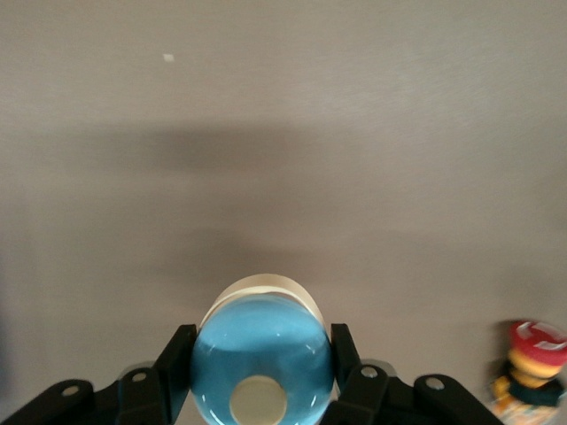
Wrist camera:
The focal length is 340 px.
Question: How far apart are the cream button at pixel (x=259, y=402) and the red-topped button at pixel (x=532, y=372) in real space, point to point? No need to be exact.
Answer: 22cm.

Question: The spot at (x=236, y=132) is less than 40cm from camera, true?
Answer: Yep.

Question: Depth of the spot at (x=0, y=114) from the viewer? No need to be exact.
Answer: 24cm.

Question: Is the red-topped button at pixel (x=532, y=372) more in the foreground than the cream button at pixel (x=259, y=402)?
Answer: Nope.

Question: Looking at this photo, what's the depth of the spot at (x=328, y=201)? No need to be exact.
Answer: 25cm.

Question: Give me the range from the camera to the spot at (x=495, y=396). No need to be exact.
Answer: 26cm.

